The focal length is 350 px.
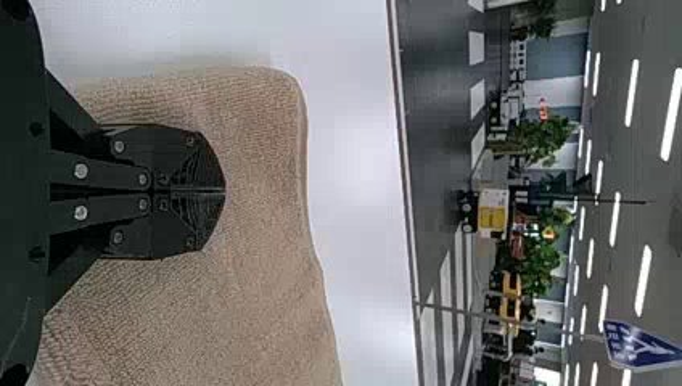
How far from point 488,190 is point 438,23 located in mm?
2707

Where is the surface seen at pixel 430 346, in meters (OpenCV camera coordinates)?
(1.057, 1.842, 4.117)

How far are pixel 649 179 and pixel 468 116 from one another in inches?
118.71

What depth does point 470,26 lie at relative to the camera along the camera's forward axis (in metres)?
5.912

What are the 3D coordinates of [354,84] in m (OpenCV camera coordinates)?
(0.015, -0.117, 0.380)

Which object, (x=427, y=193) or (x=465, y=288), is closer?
(x=427, y=193)

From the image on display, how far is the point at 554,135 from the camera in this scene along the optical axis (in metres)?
8.111

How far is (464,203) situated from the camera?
561.3cm

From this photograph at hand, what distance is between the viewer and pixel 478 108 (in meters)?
6.941

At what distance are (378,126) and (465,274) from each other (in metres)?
6.189

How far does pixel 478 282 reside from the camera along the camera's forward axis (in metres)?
7.431

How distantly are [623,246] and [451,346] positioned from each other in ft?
14.178

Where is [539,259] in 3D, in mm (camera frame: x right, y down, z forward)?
(5655, 1945, 9862)

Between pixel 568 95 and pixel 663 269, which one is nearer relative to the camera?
pixel 663 269

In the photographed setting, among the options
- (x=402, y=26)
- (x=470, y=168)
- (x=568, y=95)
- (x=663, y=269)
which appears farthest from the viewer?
(x=568, y=95)

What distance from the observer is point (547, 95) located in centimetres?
1298.6

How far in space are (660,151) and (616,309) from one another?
3.535 meters

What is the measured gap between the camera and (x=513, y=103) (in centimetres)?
854.5

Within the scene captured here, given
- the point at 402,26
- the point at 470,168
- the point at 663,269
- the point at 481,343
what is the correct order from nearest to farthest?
the point at 402,26
the point at 663,269
the point at 470,168
the point at 481,343

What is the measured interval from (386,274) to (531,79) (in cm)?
1522.6

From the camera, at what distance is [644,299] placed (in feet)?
18.240

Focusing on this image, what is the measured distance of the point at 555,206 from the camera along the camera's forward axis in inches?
474.18

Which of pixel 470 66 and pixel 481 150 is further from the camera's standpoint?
pixel 481 150
